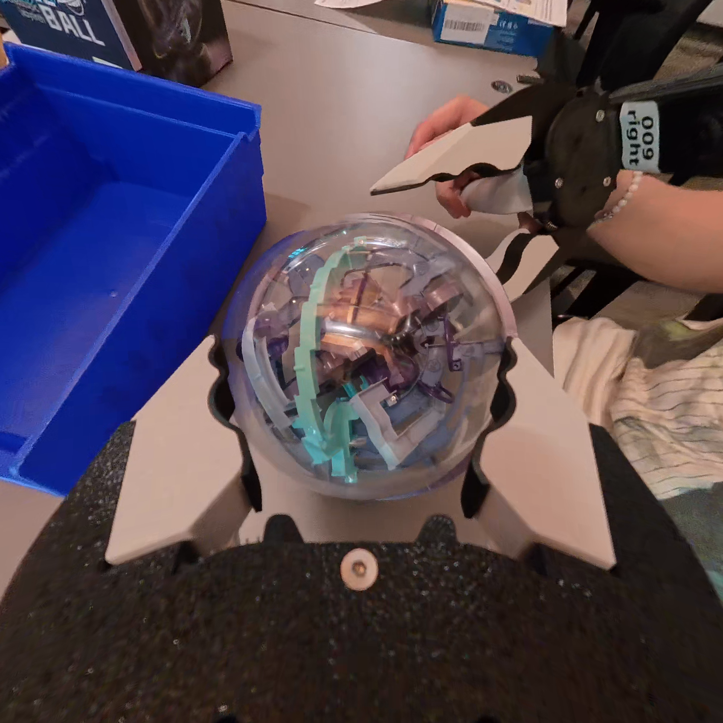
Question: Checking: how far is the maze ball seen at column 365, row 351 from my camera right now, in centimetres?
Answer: Around 12 cm.

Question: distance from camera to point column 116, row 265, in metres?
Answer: Around 0.29 m.

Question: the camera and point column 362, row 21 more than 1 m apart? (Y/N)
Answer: N.

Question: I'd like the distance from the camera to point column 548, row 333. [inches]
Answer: Around 12 in.

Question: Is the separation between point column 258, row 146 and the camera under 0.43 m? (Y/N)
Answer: Y.

